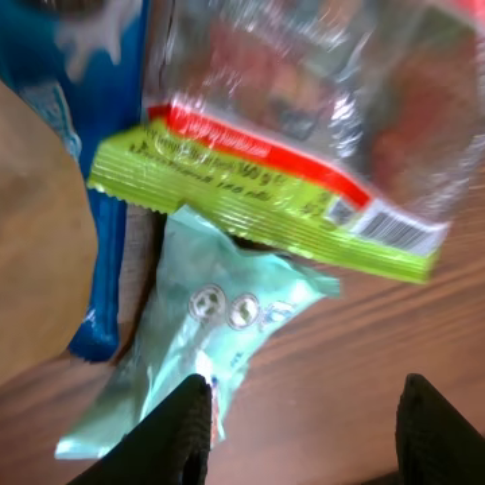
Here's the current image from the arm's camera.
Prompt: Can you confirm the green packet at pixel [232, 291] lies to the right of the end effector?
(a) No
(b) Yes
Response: (a) No

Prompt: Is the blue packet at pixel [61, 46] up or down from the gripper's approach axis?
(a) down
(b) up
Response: (b) up

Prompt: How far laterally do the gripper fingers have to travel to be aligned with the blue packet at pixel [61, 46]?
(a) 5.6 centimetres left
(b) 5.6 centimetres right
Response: (a) 5.6 centimetres left

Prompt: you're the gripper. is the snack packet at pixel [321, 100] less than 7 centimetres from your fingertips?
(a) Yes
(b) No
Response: (b) No

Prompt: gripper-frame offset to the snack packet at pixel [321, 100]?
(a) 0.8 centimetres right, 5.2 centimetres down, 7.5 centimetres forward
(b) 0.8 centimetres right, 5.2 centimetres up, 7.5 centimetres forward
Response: (b) 0.8 centimetres right, 5.2 centimetres up, 7.5 centimetres forward

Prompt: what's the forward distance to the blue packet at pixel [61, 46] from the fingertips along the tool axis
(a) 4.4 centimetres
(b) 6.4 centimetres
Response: (a) 4.4 centimetres

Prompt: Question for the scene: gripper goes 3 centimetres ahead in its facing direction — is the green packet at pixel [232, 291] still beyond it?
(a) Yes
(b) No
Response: (a) Yes

